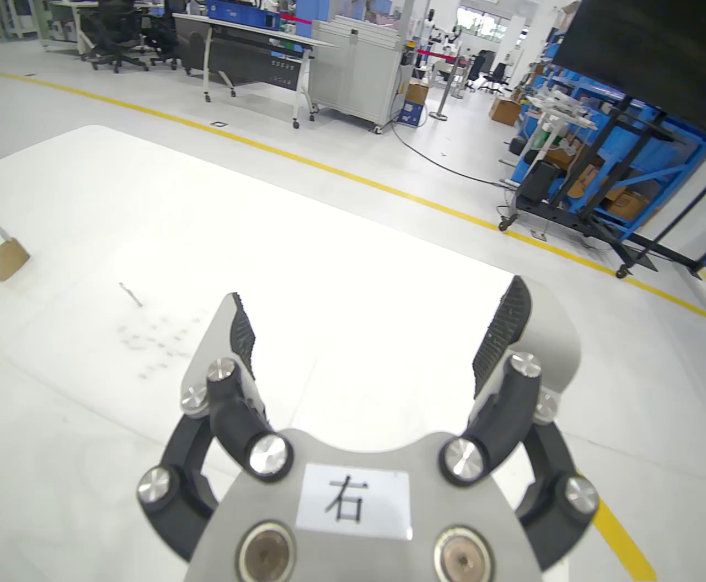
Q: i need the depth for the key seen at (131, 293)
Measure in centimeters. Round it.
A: About 30 centimeters.
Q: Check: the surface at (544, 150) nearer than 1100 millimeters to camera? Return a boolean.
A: False
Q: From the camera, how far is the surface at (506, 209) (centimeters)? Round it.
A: About 217 centimeters.
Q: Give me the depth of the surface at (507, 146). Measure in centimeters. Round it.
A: About 357 centimeters.
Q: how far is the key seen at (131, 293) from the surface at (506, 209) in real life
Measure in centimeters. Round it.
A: About 249 centimeters.
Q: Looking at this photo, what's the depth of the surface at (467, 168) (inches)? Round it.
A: About 105 inches.
